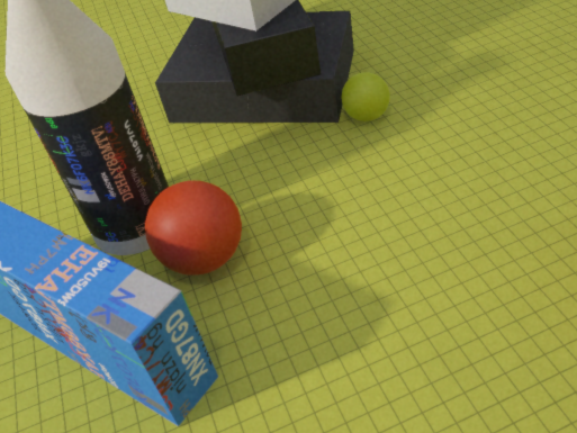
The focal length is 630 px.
1. Which sits further from the lens, the ball @ x=194, y=227 or the point at x=185, y=303?
The ball @ x=194, y=227.
2. depth of the point at x=372, y=63
Round it.
Approx. 25 inches.
3. Need depth of the bottle @ x=78, y=102 from the camera. Round it.
Approx. 15 inches.
4. Taking depth into account, what's the distance between the ball @ x=194, y=227 and the bottle @ x=78, y=102? Round it.
Approx. 4 inches.
